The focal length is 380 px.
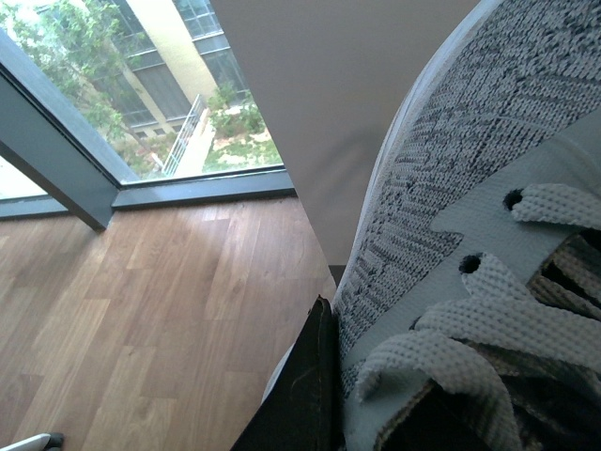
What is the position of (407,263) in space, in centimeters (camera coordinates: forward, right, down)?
(7.6, 2.2, 0.6)

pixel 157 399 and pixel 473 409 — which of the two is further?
pixel 157 399

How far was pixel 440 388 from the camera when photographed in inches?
2.40

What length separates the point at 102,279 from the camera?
1232 mm

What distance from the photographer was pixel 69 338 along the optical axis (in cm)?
111.3

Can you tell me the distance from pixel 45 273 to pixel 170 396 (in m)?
0.761

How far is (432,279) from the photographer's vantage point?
7.1 centimetres

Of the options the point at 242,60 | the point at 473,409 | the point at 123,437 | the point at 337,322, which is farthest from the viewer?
the point at 123,437

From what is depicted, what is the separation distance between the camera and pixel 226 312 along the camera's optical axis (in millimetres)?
1033

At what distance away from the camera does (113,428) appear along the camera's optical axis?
0.906 m

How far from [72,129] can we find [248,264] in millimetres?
710

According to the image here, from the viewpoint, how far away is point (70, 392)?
998 mm

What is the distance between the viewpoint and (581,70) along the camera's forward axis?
0.071 metres

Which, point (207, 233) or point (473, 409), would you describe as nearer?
point (473, 409)

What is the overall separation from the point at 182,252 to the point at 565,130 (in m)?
1.228

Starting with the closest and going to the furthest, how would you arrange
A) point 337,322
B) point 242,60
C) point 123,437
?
point 337,322
point 242,60
point 123,437

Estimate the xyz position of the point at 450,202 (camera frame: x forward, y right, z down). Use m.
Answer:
(0.075, 0.030, -0.006)

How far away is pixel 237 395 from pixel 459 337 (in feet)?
3.005

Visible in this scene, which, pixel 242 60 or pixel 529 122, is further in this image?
pixel 242 60

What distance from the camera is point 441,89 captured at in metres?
0.094

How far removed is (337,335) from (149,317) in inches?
44.21

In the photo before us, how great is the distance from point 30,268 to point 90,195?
373 millimetres

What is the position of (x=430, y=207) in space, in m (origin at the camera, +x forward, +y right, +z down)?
(0.078, 0.027, -0.005)
